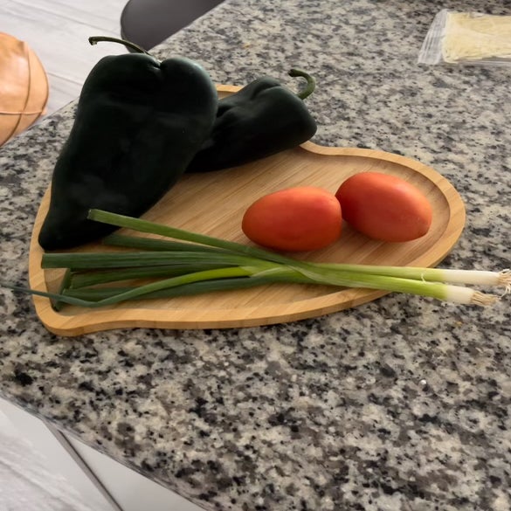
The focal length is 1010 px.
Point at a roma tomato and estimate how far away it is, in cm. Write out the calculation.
Position in the image: (294, 219)
Edge pixels: (241, 224), (341, 216)
Apparent span = √((341 - 241)² + (224 - 216)²) = 100 px
True span ≈ 6.4 cm
Depth = focal length × true span / apparent span = 1010 × 6.4 / 100 = 64.6 cm
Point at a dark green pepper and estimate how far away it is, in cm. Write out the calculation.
Position in the image: (127, 142)
Edge pixels: (47, 249), (187, 58)
Apparent span = √((187 - 47)² + (249 - 58)²) = 237 px
True span ≈ 15.8 cm
Depth = focal length × true span / apparent span = 1010 × 15.8 / 237 = 67.3 cm
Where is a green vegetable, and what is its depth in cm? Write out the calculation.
Position in the image: (233, 269)
Edge pixels: (6, 286), (509, 283)
Apparent span = √((509 - 6)² + (286 - 283)²) = 503 px
True span ≈ 31.3 cm
Depth = focal length × true span / apparent span = 1010 × 31.3 / 503 = 62.8 cm
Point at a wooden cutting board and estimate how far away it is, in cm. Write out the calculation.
Position in the image: (224, 222)
Edge pixels: (36, 302), (455, 190)
Apparent span = √((455 - 36)² + (302 - 190)²) = 434 px
True span ≈ 28.4 cm
Depth = focal length × true span / apparent span = 1010 × 28.4 / 434 = 66.1 cm
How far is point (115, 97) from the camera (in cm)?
68.2
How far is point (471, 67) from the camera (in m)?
0.829
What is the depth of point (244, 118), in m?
0.714
